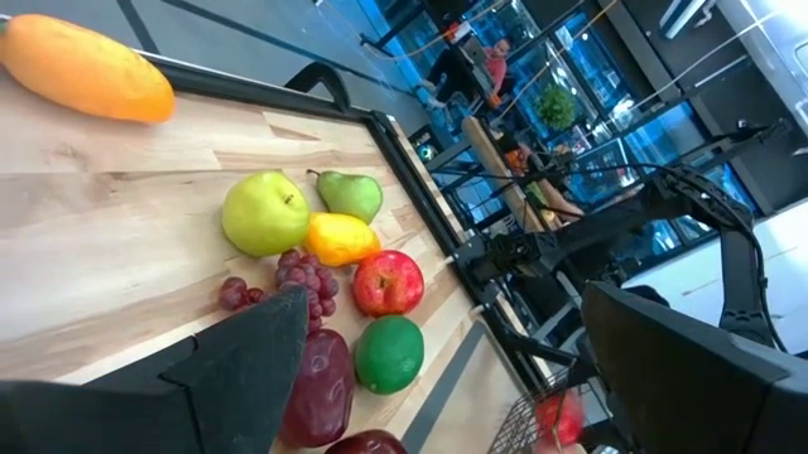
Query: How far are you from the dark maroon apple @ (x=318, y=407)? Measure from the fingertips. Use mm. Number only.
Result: 225
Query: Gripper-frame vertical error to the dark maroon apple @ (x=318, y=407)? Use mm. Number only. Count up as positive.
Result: -164
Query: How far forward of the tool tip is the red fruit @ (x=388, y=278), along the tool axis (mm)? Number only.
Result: 315
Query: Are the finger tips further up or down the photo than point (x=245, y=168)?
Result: down
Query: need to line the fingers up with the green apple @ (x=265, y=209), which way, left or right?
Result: left
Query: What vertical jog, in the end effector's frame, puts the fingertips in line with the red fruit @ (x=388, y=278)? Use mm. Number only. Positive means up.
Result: -149
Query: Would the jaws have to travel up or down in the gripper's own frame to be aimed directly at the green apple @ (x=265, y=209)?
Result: down
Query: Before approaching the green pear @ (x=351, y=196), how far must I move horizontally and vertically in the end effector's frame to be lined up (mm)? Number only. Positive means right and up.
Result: [-82, -78]
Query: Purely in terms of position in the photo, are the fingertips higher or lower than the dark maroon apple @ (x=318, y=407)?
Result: higher
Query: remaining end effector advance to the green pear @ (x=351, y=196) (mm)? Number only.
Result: 401
